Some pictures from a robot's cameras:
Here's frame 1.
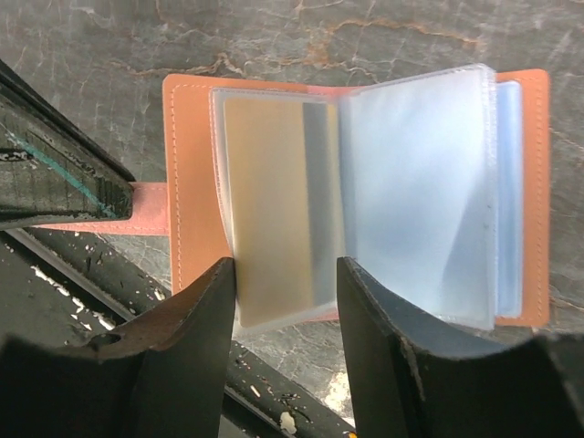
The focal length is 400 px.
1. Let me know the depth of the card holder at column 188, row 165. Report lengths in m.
0.141 meters
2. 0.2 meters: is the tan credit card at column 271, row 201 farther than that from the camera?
No
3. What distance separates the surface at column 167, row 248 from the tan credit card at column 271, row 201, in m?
0.084 meters
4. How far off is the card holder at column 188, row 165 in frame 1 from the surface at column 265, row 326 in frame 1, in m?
0.064 meters
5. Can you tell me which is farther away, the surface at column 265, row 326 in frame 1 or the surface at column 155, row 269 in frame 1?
The surface at column 155, row 269 in frame 1
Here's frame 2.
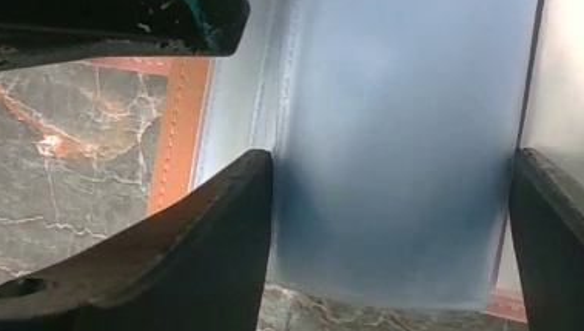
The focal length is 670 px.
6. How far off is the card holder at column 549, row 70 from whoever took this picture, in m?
0.138 meters
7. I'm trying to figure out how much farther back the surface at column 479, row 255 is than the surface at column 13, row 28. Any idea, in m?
0.033 meters
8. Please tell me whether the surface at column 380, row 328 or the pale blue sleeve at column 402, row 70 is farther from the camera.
The surface at column 380, row 328
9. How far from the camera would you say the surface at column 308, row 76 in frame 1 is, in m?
0.179 meters
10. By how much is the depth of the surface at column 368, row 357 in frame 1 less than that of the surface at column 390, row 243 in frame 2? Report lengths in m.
0.054 meters
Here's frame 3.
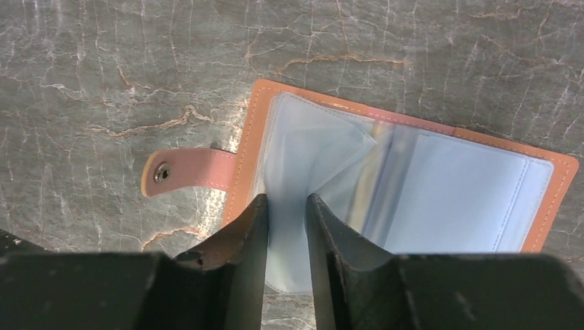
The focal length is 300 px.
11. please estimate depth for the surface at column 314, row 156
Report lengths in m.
0.150 meters
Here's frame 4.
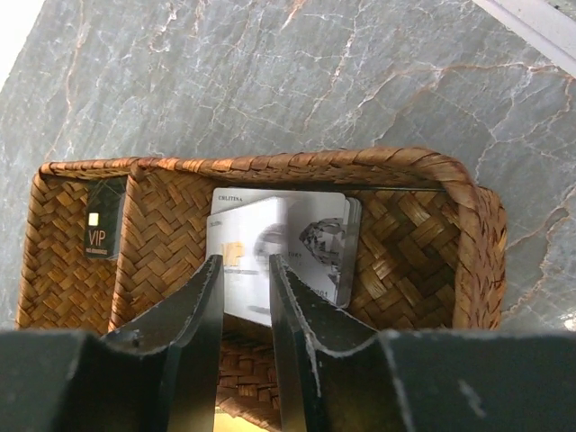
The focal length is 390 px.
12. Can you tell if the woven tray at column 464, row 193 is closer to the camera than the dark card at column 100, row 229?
Yes
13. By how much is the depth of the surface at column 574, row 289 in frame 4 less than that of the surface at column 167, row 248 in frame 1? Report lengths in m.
0.039 meters
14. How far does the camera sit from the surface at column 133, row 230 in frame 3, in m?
0.171 meters
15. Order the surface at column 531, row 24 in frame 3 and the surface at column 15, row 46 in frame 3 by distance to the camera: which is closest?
The surface at column 531, row 24 in frame 3
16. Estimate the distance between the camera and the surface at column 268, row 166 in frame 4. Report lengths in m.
0.145 meters
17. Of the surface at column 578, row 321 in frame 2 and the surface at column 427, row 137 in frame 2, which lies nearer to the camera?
The surface at column 578, row 321 in frame 2
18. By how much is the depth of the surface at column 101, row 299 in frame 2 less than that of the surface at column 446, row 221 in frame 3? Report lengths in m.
0.072 meters
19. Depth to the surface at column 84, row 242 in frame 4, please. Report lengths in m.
0.257 meters
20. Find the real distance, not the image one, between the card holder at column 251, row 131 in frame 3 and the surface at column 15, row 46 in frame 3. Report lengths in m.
0.142 meters
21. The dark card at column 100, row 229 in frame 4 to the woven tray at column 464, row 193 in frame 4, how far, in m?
0.222 meters
